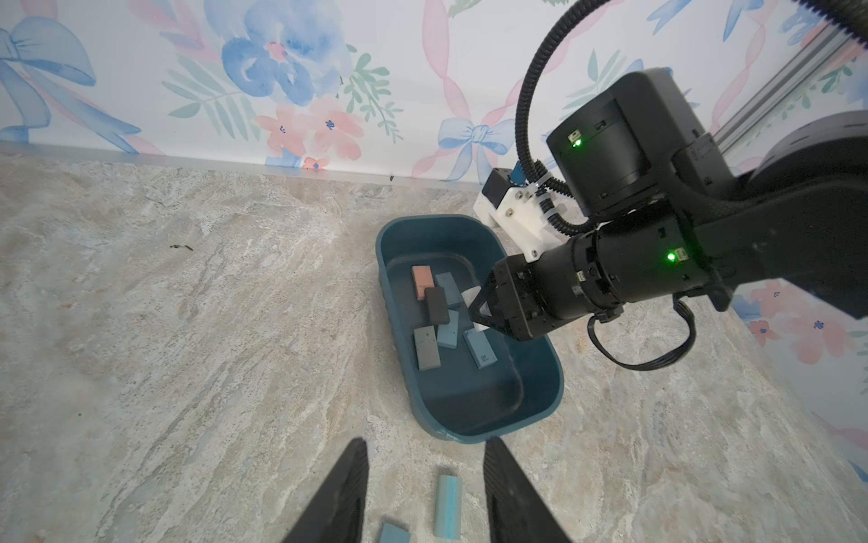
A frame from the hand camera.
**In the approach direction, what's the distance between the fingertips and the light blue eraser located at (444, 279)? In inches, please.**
11.6 in

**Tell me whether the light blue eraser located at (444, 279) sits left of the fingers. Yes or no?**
No

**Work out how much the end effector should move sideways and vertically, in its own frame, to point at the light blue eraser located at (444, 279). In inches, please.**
Right by 0.9 in, down by 3.9 in

